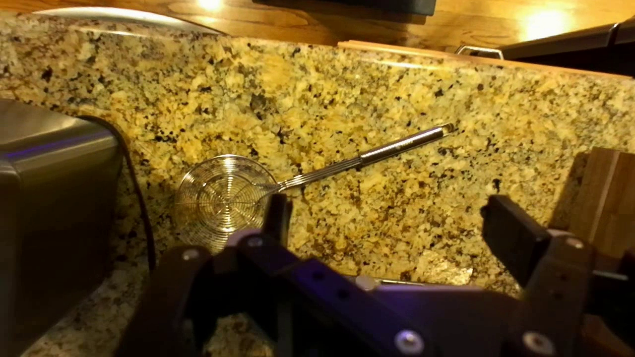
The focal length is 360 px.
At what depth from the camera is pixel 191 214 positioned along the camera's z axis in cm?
53.5

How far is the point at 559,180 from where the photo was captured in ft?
1.743

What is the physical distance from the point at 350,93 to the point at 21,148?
1.230ft

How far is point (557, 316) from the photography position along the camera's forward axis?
7.7 centimetres

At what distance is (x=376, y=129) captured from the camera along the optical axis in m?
0.510

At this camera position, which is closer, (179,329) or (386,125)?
(179,329)

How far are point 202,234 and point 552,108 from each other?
1.746 ft

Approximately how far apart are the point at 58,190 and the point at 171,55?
216 millimetres

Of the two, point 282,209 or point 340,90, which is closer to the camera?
point 282,209

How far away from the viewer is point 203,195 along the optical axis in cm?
52.8

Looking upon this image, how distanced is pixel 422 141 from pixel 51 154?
438 mm

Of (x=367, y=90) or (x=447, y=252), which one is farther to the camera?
(x=447, y=252)

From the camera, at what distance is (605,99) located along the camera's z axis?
1.659 feet

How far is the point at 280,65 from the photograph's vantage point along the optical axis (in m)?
0.488

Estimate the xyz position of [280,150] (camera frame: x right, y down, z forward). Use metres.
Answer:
(-0.056, -0.041, 0.515)

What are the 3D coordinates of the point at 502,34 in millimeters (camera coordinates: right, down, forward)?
(676, -537, 1347)

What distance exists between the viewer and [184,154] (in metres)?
0.514

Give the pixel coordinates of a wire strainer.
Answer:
(225, 198)
